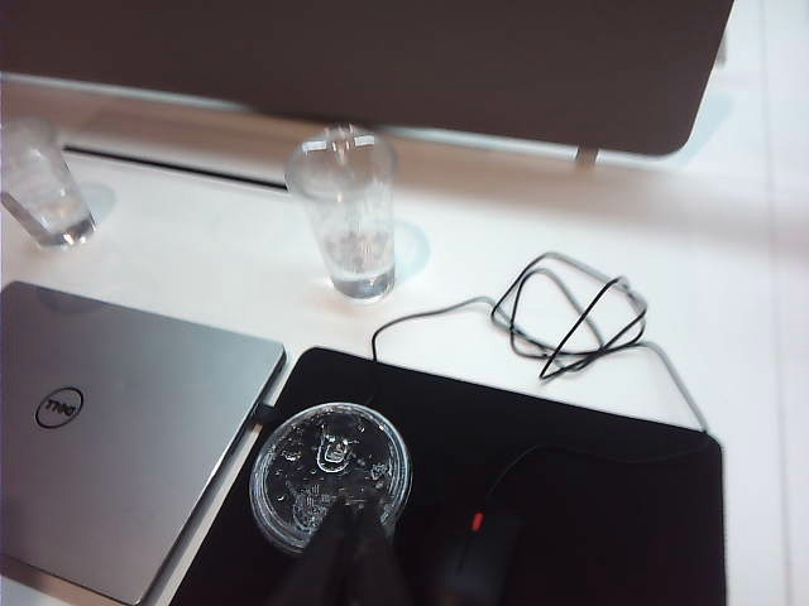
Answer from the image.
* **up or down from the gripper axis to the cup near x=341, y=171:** down
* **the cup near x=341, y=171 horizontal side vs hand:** left
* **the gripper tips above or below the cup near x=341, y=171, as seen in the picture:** below
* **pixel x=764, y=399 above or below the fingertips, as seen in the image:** above
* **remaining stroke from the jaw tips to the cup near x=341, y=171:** 400 millimeters
